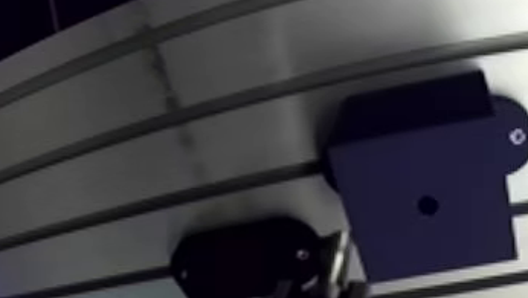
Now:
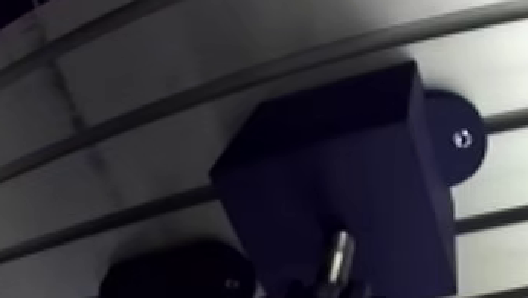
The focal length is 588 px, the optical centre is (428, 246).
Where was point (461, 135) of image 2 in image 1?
[516, 133]
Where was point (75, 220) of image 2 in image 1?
[154, 193]
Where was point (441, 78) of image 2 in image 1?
[503, 86]
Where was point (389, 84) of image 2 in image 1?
[462, 89]
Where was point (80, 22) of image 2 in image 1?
[186, 13]
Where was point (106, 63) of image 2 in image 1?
[207, 51]
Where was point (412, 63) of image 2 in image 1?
[480, 72]
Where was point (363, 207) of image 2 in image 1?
[452, 182]
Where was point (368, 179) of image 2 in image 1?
[459, 160]
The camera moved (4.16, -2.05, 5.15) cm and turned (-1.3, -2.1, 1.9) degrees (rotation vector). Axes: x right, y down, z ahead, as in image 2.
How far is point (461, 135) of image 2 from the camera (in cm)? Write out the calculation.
In image 1: (516, 133)
Lens distortion: small
Without the rotation = (516, 133) rotated by (1.3, 2.1, -1.9) degrees = (535, 115)
Shift in x = 535 - 461 = 74 px
Pixels from centre = 535 - 428 = 107 px
Depth = (focal length * move right - pixels from centre * move ahead) / shift = (588 * 4.16 - 107 * 5.15) / 74 = (2446.08 - 551.05) / 74 = 1895.03 / 74 = 25.6 cm
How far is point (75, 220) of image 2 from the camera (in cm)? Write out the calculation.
In image 1: (154, 193)
Lens distortion: too large to triangulate
Estimated depth: about 29.0 cm
